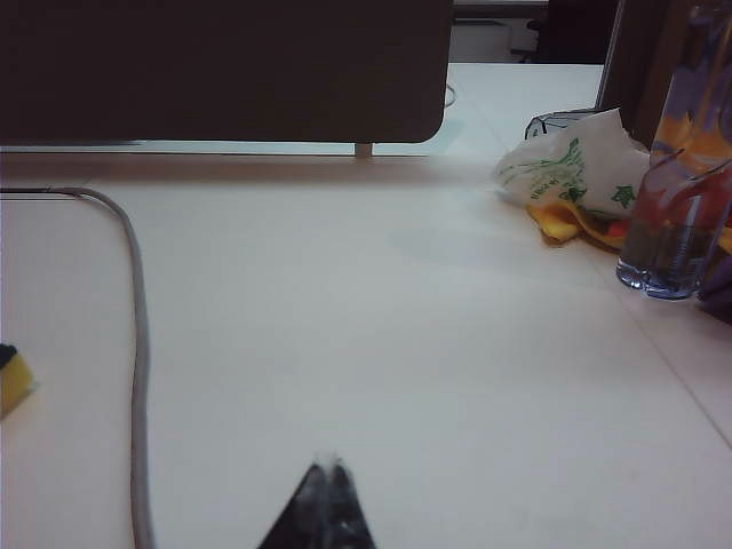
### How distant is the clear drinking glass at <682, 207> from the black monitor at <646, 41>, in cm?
around 31.3 centimetres

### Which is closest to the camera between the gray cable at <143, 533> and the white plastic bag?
the gray cable

